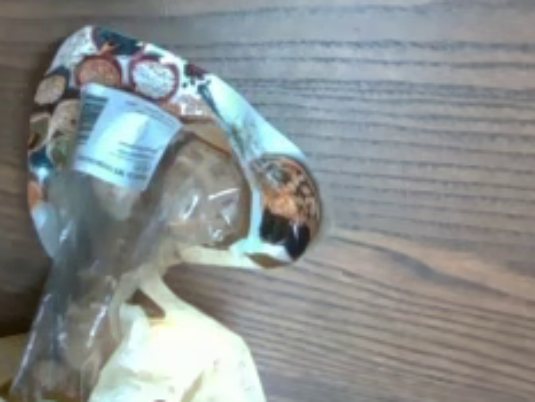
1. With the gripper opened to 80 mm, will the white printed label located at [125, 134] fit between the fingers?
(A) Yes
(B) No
A
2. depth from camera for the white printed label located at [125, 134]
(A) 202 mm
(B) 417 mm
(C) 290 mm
C
